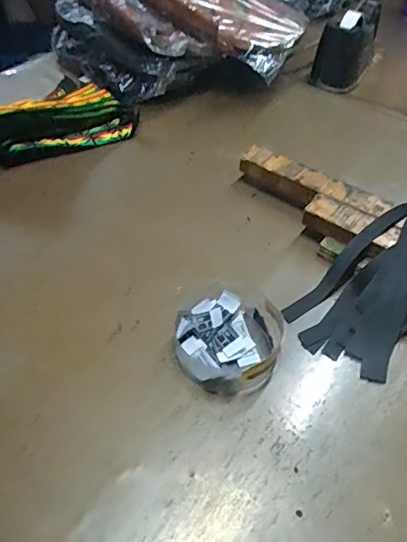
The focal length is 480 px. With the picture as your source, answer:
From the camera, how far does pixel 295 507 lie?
1.187 feet

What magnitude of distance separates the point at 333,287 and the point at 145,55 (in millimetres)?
450

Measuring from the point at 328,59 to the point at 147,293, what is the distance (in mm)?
585

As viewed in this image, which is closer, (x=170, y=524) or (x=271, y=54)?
(x=170, y=524)

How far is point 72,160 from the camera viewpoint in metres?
0.66

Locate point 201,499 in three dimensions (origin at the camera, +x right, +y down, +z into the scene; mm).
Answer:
(-1, 172, 367)

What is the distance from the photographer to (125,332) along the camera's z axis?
1.559 feet

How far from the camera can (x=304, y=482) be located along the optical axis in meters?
0.37

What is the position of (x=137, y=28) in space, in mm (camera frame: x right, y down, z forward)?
(-95, -355, 702)

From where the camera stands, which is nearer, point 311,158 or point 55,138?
point 55,138

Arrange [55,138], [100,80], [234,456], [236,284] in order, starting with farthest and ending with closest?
[100,80] → [55,138] → [236,284] → [234,456]

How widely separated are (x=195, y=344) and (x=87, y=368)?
104 millimetres

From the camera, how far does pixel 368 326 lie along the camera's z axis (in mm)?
463

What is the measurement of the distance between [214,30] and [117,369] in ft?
1.73

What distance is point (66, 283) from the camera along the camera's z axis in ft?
1.73

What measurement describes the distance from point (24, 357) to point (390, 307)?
13.88 inches

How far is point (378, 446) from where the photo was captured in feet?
1.28

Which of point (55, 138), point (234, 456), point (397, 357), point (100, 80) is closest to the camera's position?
point (234, 456)

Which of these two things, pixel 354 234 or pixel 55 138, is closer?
pixel 354 234

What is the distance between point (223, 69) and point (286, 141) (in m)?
0.16

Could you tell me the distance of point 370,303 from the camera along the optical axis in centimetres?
47.1

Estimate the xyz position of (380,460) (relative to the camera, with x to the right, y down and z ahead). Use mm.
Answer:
(143, 153, 384)

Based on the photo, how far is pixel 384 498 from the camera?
1.195ft
